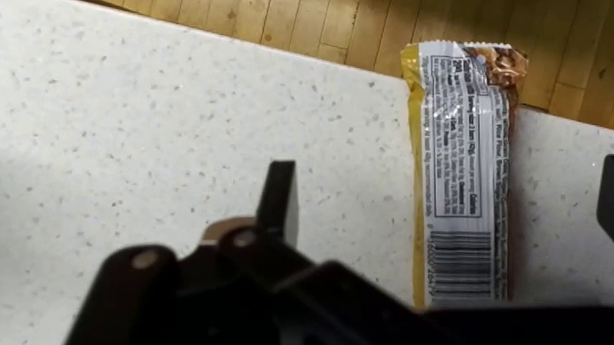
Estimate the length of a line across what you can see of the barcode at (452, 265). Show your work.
True span ~ 2.6 cm
Edge pixels: (428, 265), (491, 265)
Apparent span = 491 - 428 = 63 px
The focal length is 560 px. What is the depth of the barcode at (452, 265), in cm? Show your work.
Depth = focal length * true span / apparent span = 560 * 2.6 / 63 = 23.1 cm
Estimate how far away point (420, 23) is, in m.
1.106
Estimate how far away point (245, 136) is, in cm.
26.5
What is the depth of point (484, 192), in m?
0.231
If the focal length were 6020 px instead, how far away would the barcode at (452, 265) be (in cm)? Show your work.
Depth = focal length * true span / apparent span = 6020 * 2.6 / 63 = 248.4 cm
